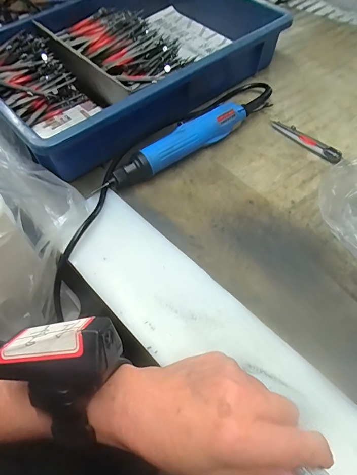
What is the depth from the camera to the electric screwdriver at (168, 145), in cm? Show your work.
Edge pixels: (106, 184), (245, 109)
True size across the line of sight: about 20.2 cm
Size in pixels = sqrt((245 - 106)^2 + (184 - 109)^2) = 158 px
Focal length: about 330 px
Distance from the camera = focal length * true size / size in pixels = 330 * 20.2 / 158 = 42.2 cm
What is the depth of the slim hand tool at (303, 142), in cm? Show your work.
Edge pixels: (270, 122), (340, 160)
True size across the line of sight: about 10.7 cm
Size in pixels = sqrt((340 - 270)^2 + (160 - 122)^2) = 80 px
Distance from the camera = focal length * true size / size in pixels = 330 * 10.7 / 80 = 44.1 cm
